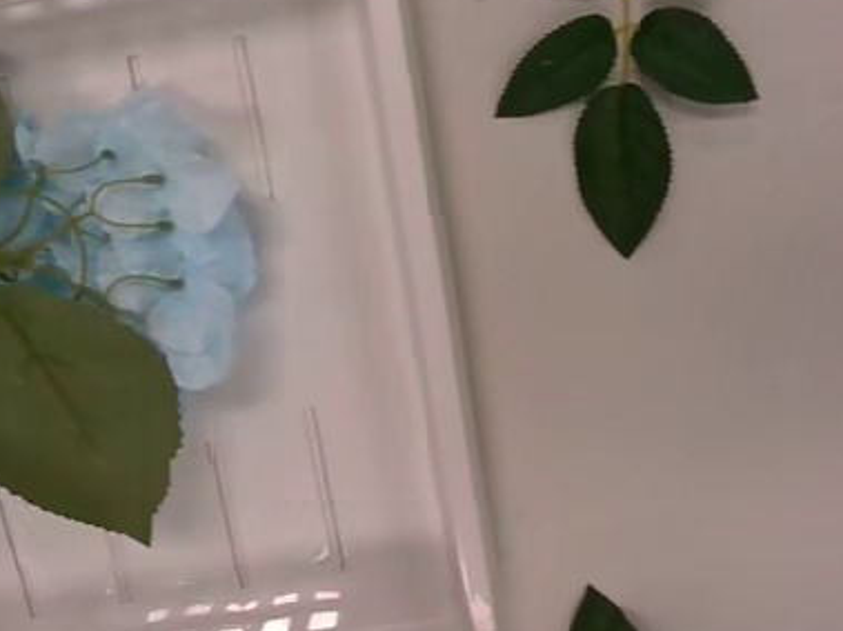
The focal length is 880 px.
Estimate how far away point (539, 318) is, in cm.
40.8
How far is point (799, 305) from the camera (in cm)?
40.6
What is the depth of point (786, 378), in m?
0.412
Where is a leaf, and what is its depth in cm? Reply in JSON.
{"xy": [70, 409], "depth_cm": 34.1}
